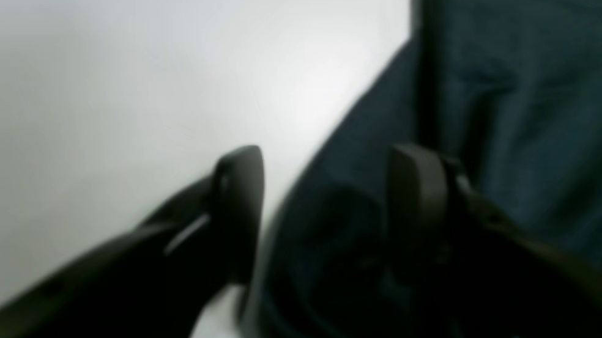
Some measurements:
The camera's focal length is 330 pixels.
- Estimate the real-world distance between the spot at pixel column 577, row 192 and the spot at pixel column 118, row 259. Use inches. Roughly is fine.
- 8 in
- I'd like the distance from the camera to the spot at pixel column 181, row 78. Use inches. Roughly is fine.
- 5 in
- What's the camera depth reading for the spot at pixel column 577, row 192, in inches? Roughly is fine.
- 6 in
- How far apart, point to point, are the spot at pixel column 181, row 78 and the spot at pixel column 380, row 237, in inches? Roughly is fine.
- 3 in
- depth from camera for the spot at pixel column 336, row 161
Use inches. Roughly is fine.
- 5 in
